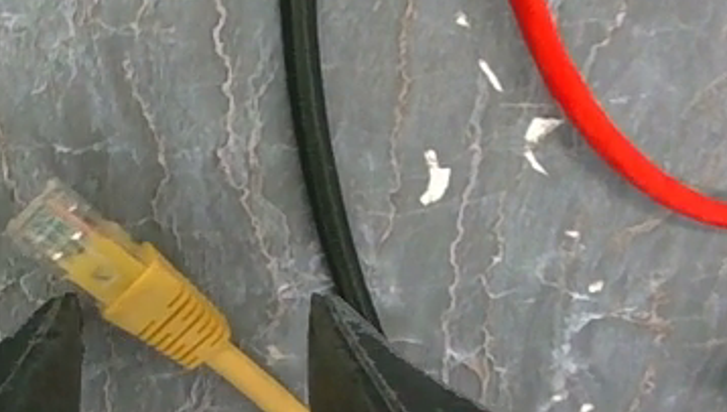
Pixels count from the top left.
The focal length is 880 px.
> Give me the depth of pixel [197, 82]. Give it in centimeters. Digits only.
14.8
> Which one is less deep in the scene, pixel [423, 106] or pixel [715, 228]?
pixel [423, 106]
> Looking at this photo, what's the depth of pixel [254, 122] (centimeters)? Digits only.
15.5
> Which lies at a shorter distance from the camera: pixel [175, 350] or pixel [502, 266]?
pixel [175, 350]
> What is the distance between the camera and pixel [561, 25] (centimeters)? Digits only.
18.0
